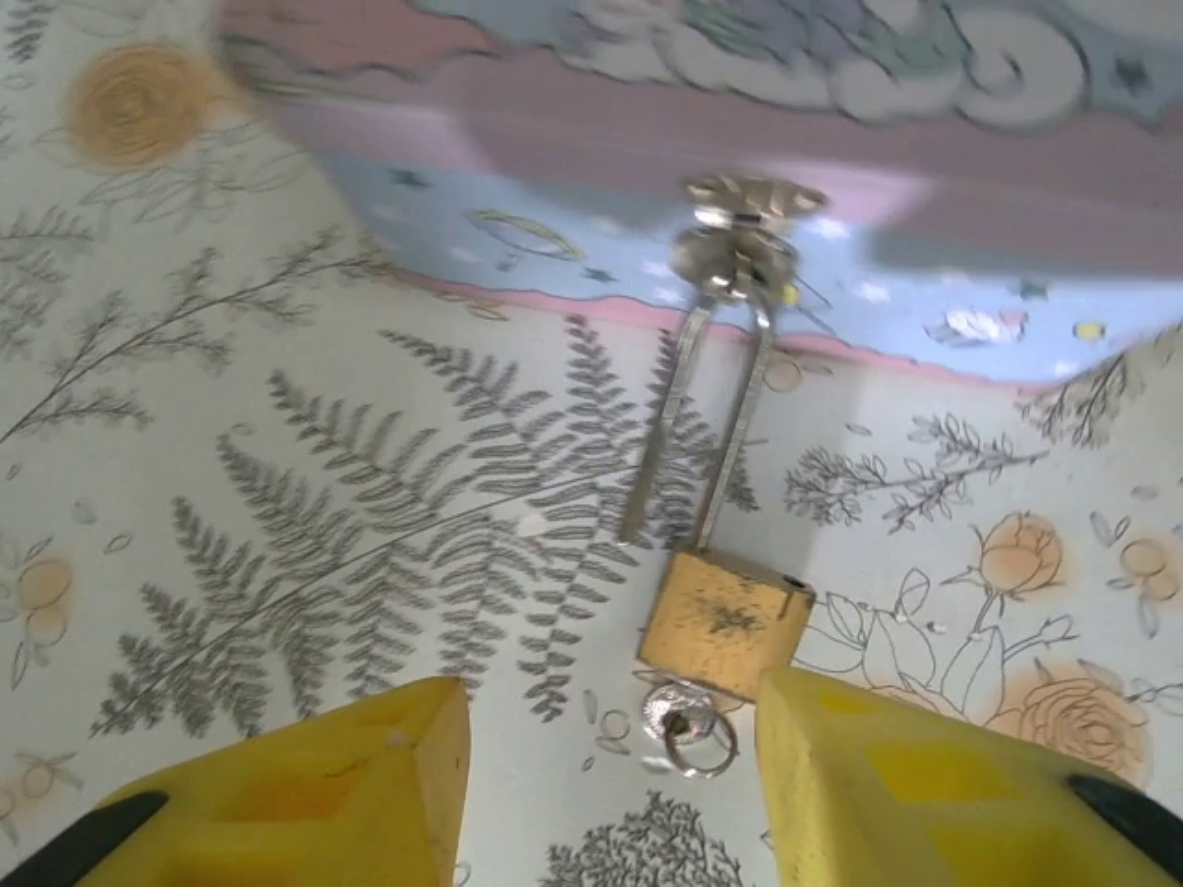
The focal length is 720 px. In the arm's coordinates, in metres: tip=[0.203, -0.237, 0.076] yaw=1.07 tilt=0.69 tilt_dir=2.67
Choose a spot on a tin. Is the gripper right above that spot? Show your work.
Tin: at (483, 206)
Spot straight below the gripper: (619, 673)
Gap right in the picture ≈ -0.022 m
Gap up in the picture ≈ 0.087 m
Picture right, in the arm's axes = (cos(yaw), sin(yaw)) = (cos(1.07), sin(1.07)) = (0.480, 0.877)
Picture up, in the arm's axes = (-sin(yaw), cos(yaw)) = (-0.877, 0.480)
Move = gap right × picture right + gap up × picture up = -0.022 × (0.480, 0.877) + 0.087 × (-0.877, 0.480) = (-0.087, 0.022) m
New position = tip + move = (0.203, -0.237) + (-0.087, 0.022) = (0.116, -0.215) m
Distance to move = √((-0.087)² + 0.022²) = 0.090 m
Lined up (within 0.02 m)? 0.090 ≥ 0.02, so no
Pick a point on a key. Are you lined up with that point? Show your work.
Key: at (682, 727)
Spot straight below the gripper: (619, 673)
Gap right in the picture ≈ 0.014 m
Gap up in the picture ≈ -0.011 m
Picture right, in the arm's axes = (cos(yaw), sin(yaw)) = (cos(1.07), sin(1.07)) = (0.480, 0.877)
Picture up, in the arm's axes = (-sin(yaw), cos(yaw)) = (-0.877, 0.480)
Move = gap right × picture right + gap up × picture up = 0.014 × (0.480, 0.877) + (-0.011) × (-0.877, 0.480) = (0.016, 0.007) m
New position = tip + move = (0.203, -0.237) + (0.016, 0.007) = (0.219, -0.230) m
Distance to move = √(0.016² + 0.007²) = 0.017 m
Lined up (within 0.02 m)? 0.017 < 0.02, so yes
